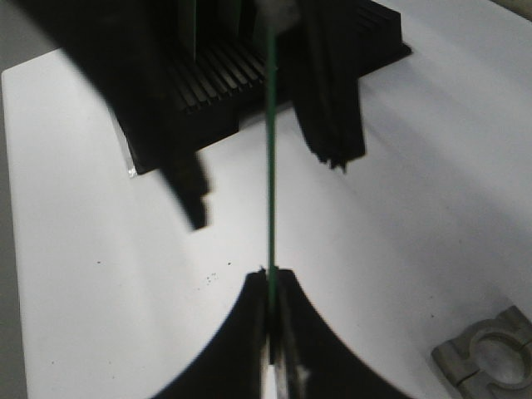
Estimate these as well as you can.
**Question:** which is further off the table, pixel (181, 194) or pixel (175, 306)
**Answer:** It's pixel (181, 194).

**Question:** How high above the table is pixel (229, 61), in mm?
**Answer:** It's 32 millimeters up.

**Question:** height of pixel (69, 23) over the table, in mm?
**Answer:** Its height is 211 millimeters.

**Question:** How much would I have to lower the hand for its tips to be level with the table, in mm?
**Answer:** The drop is 134 millimeters.

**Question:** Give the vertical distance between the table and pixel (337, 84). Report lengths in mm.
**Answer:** It's 185 millimeters up.

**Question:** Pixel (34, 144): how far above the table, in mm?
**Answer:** Its height is 0 millimeters.

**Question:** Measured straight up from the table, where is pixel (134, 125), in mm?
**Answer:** Its height is 192 millimeters.

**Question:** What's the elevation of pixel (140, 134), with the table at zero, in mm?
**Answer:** It's 191 millimeters up.

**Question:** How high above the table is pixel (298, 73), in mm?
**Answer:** Its height is 184 millimeters.

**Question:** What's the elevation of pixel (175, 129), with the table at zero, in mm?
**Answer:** Its height is 188 millimeters.

